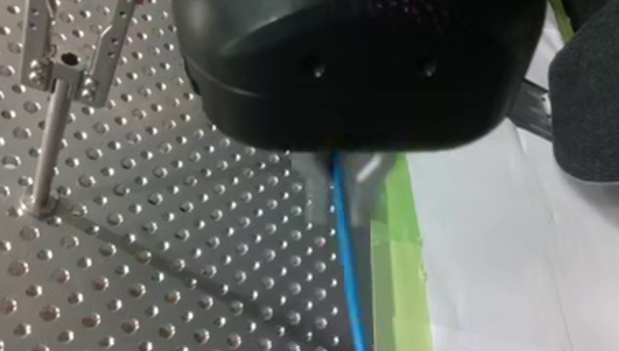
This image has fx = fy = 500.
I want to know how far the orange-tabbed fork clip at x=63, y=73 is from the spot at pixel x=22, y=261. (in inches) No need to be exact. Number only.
5
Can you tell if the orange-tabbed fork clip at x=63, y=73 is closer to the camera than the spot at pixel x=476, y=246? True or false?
true
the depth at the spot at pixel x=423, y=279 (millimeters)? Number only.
395
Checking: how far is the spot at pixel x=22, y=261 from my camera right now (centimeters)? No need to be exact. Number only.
26
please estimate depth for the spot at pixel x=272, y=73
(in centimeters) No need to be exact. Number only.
8
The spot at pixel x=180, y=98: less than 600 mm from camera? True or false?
true
